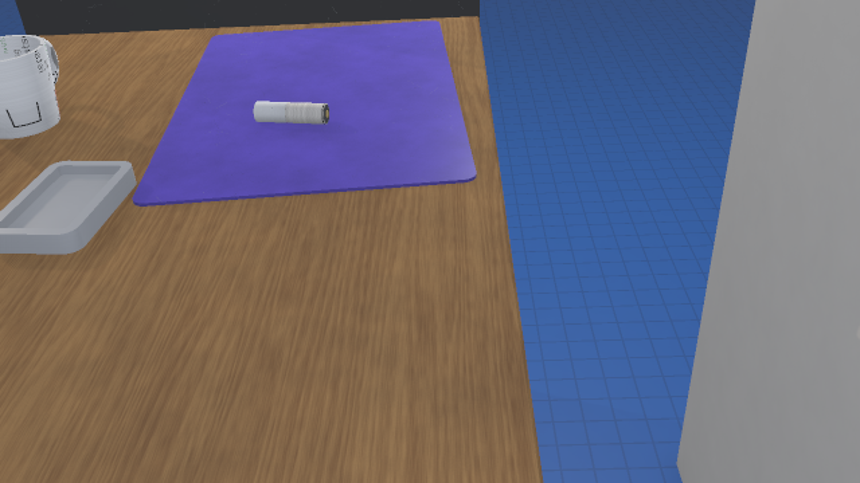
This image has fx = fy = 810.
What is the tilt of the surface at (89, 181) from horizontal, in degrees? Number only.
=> 0
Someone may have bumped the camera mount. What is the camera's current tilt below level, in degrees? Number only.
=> 33
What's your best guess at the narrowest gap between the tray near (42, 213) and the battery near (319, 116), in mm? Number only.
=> 122
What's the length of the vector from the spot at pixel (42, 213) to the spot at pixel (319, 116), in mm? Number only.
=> 237
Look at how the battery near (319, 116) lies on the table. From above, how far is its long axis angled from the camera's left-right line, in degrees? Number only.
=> 11
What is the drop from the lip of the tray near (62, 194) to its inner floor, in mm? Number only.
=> 8
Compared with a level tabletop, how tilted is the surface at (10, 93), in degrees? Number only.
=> 85
